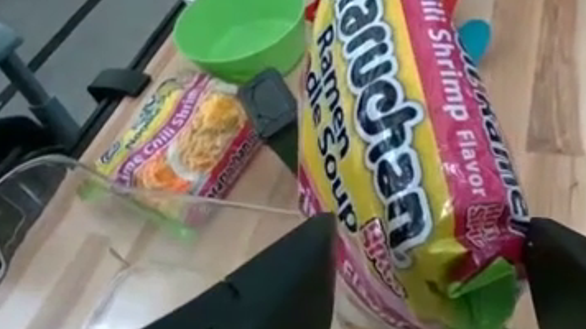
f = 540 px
[request] Depth to the point at (409, 201), please. Answer in cm. No need to be exact.
[reply] 10
[request] How far away from the viewer does the point at (106, 242) sit in cm? No need to be exact.
[reply] 42
[request] what depth is the point at (116, 206) at
Answer in cm. No need to be exact.
[reply] 44
